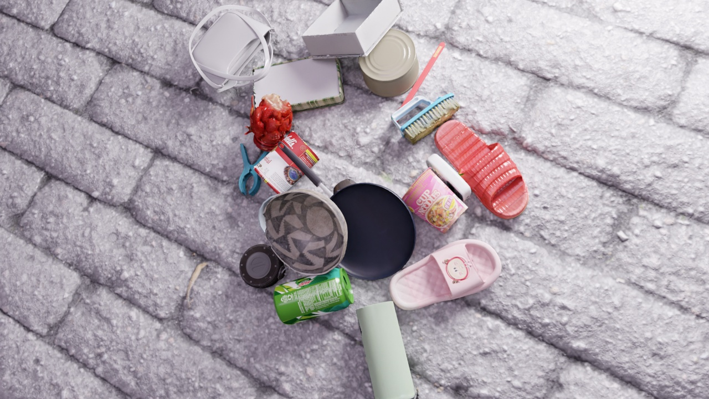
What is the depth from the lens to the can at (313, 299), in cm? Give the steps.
Edges: (275, 308), (351, 285)
Physical size across the view ≈ 15.8 cm
Size in the image = √((351 − 275)² + (308 − 285)²) = 79 px
Focal length ≈ 510 px
Distance from the camera = focal length × physical size ÷ size in the image = 510 × 15.8 ÷ 79 = 102.0 cm
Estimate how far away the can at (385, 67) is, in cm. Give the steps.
Edges: (365, 84), (413, 41)
Physical size across the view ≈ 13.9 cm
Size in the image = √((413 − 365)² + (84 − 41)²) = 64 px
Distance from the camera = focal length × physical size ÷ size in the image = 510 × 13.9 ÷ 64 = 110.8 cm
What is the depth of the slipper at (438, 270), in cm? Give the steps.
Edges: (390, 292), (499, 255)
Physical size across the view ≈ 22.3 cm
Size in the image = √((499 − 390)² + (292 − 255)²) = 115 px
Distance from the camera = focal length × physical size ÷ size in the image = 510 × 22.3 ÷ 115 = 98.9 cm
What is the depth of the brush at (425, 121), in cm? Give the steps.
Edges: (399, 131), (453, 94)
Physical size across the view ≈ 13.8 cm
Size in the image = √((453 − 399)² + (131 − 94)²) = 65 px
Distance from the camera = focal length × physical size ÷ size in the image = 510 × 13.8 ÷ 65 = 108.3 cm
